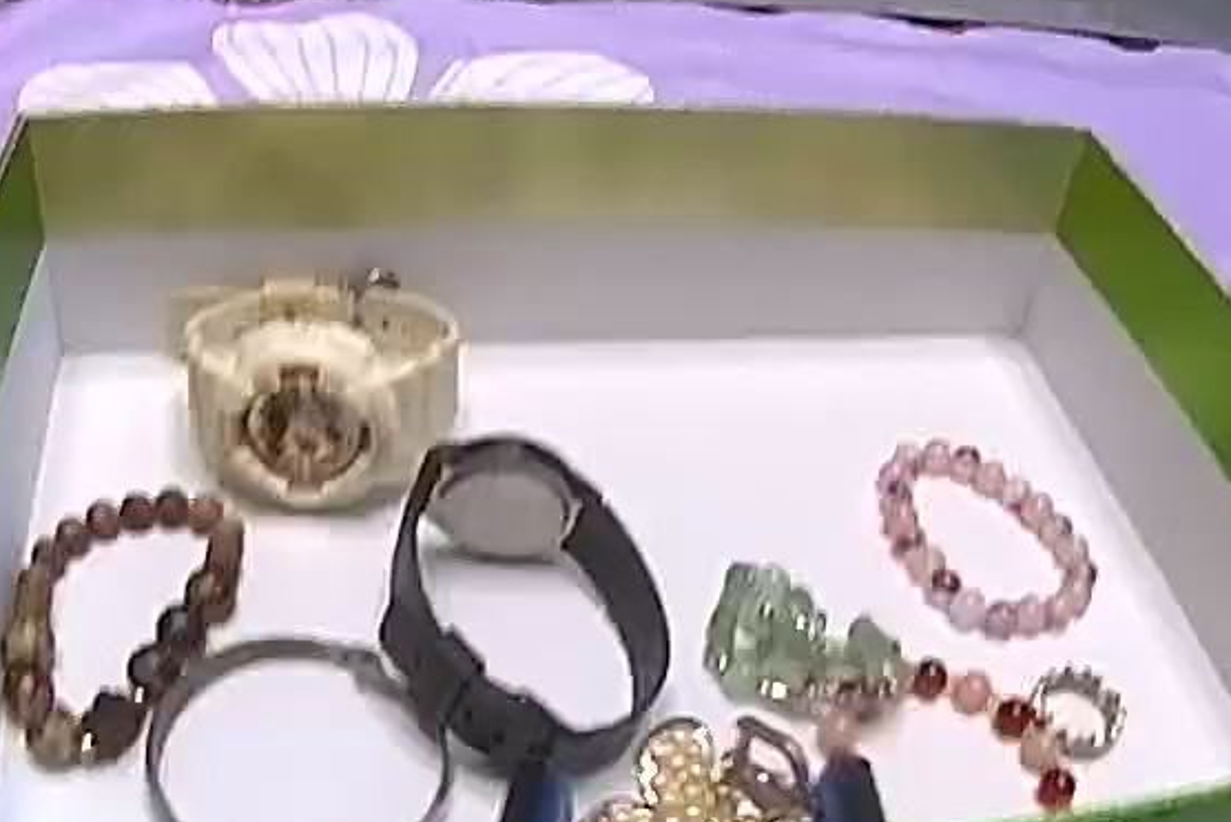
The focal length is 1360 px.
If you stood in front of the camera, facing it, which way, right or left, would you turn your head to look straight at the chunky cream watch?
=> right
Would nudging the camera rightward bring the chunky cream watch closer to the middle of the view?
=> no
Would nudging the camera leftward bring the green box near [851, 249] closer to the middle of the view?
=> no
